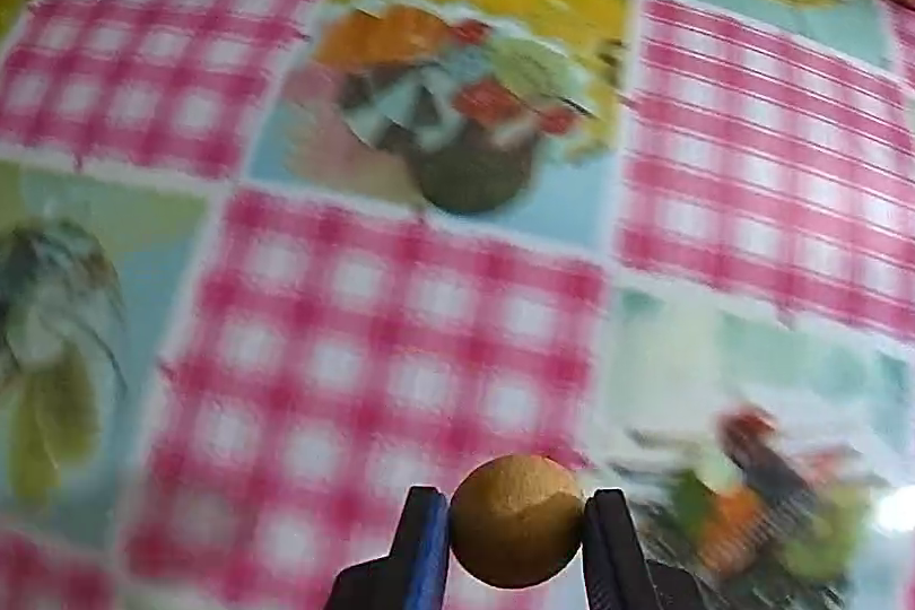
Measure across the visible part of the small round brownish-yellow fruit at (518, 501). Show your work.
Actual size ≈ 2.5 cm
Edges: (518, 454), (518, 589)
Apparent size = 589 − 454 = 135 px
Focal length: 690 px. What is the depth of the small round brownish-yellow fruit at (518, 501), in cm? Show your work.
Depth = focal length × actual size / apparent size = 690 × 2.5 / 135 = 12.8 cm
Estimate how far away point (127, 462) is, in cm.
17.9
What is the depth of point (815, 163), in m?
0.237
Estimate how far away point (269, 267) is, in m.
0.203
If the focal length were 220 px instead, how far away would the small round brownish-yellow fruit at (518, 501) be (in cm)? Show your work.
Depth = focal length × actual size / apparent size = 220 × 2.5 / 135 = 4.1 cm
